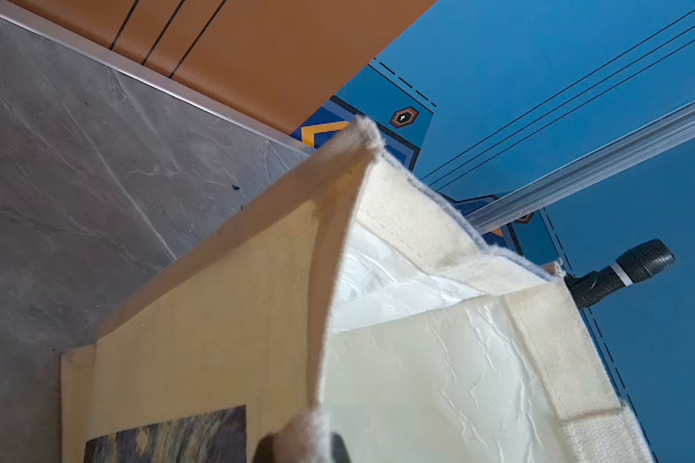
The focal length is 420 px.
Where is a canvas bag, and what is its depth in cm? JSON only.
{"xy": [466, 372], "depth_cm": 25.5}
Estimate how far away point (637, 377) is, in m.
0.805
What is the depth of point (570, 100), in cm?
71.9
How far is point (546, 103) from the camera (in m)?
0.715
